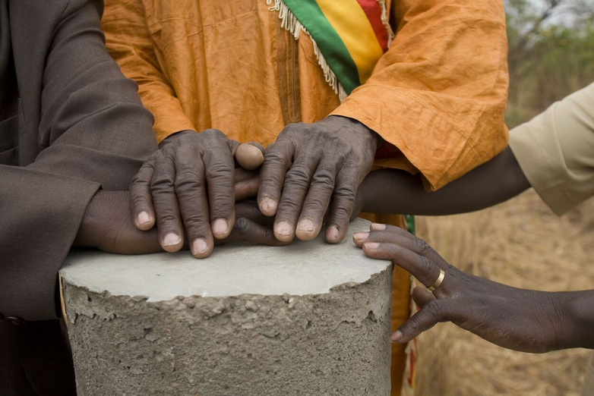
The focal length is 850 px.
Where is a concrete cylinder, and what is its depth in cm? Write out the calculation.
Position in the image: (231, 322)
Edge pixels: (69, 324), (388, 319)
Size in pixels = sqrt((388 - 69)**2 + (324 - 319)**2) = 319 px
Actual size ~ 27.0 cm
Depth = focal length * actual size / size in pixels = 850 * 27.0 / 319 = 71.9 cm
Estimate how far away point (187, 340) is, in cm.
70.4
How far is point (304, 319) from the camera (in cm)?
70.9
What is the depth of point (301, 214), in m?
0.765
